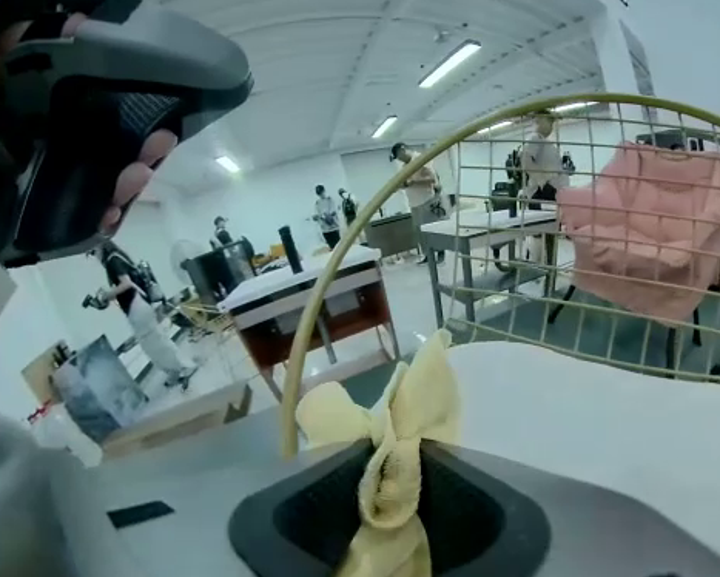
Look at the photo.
how far away is the spot at column 208, row 284 from the camera in this shot
A: 141.2 cm
B: 1220.8 cm
C: 594.8 cm
D: 289.8 cm
D
Give an estimate of the distance between the spot at column 466, row 239 and the spot at column 199, row 426.
A: 345.0 cm
B: 166.8 cm
C: 239.9 cm
D: 116.0 cm
B
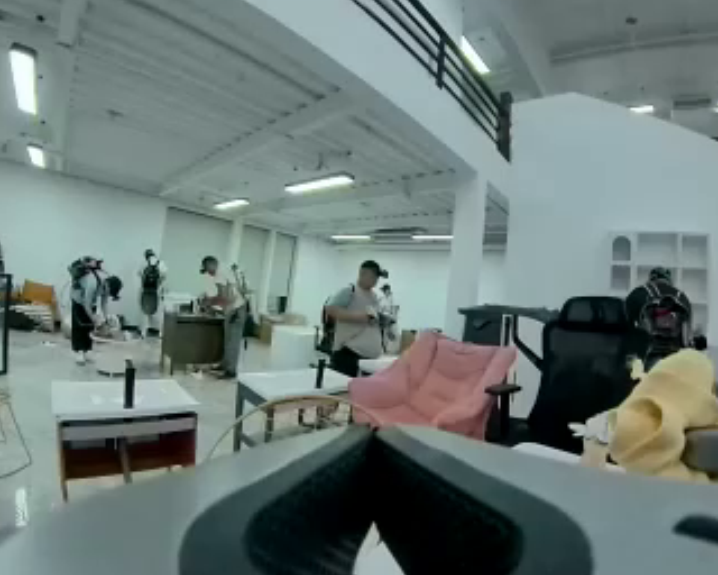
how far away is the spot at column 321, row 122 from the camera in this shot
A: 264.8 cm
B: 383.6 cm
A
Give an estimate of the distance between the spot at column 584, row 239 and the spot at column 295, row 268.
A: 529.7 cm
B: 258.3 cm
A
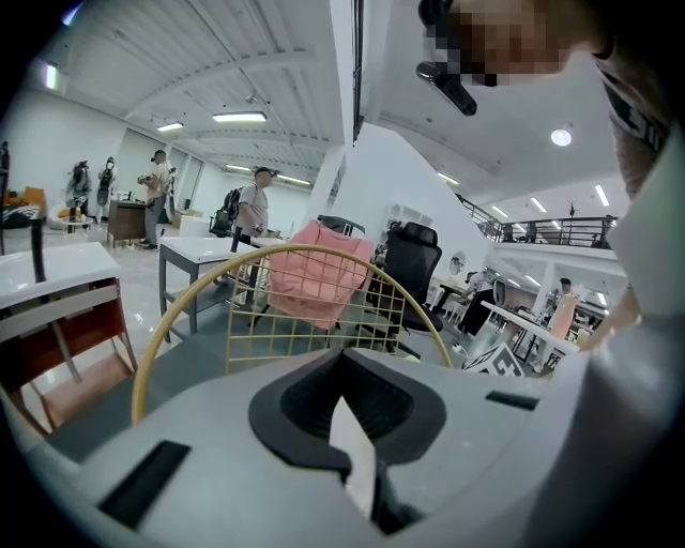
how far away is the spot at column 387, row 291 from the camera in this shot
A: 218.3 cm
B: 55.1 cm
C: 87.1 cm
D: 137.9 cm
D
Give an estimate of the distance between the spot at column 204, row 229 and the spot at column 367, row 242.
A: 817.7 cm
B: 413.7 cm
C: 105.8 cm
D: 209.2 cm
B
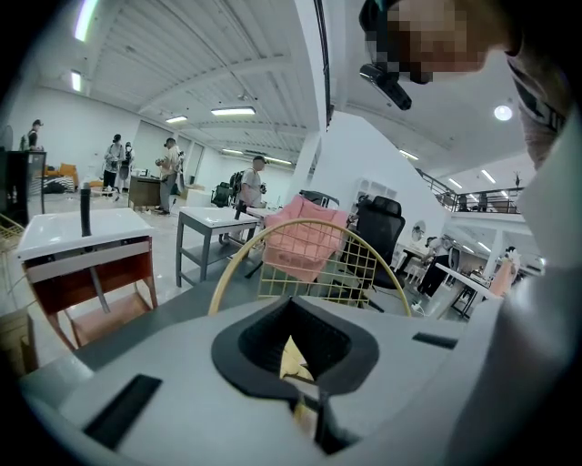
how far away is the spot at column 288, row 152 from the camera in this shot
A: 476.7 cm
B: 231.2 cm
C: 112.1 cm
D: 54.4 cm
A
Give an estimate of the distance between the spot at column 194, row 307 and the spot at column 366, row 114.
A: 823.0 cm
B: 1336.4 cm
A
